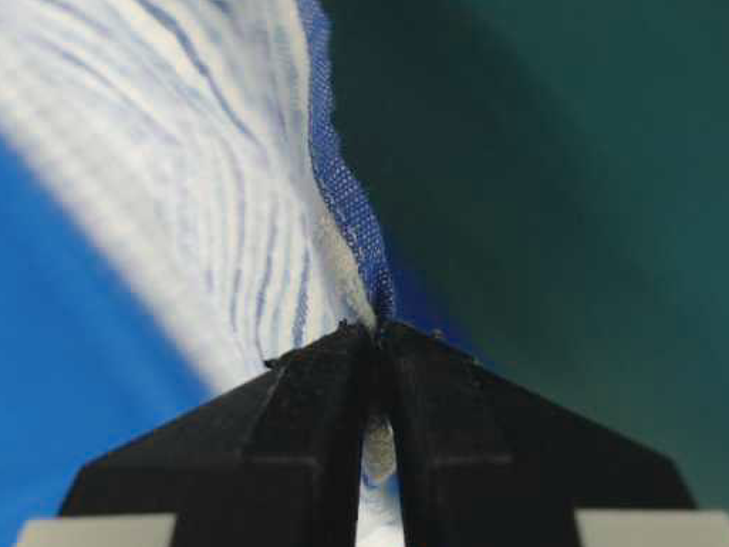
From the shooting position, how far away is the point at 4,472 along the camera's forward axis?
355 millimetres

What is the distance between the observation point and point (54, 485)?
0.356m

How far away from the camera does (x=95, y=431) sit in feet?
1.160

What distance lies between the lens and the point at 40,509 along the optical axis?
0.355 metres
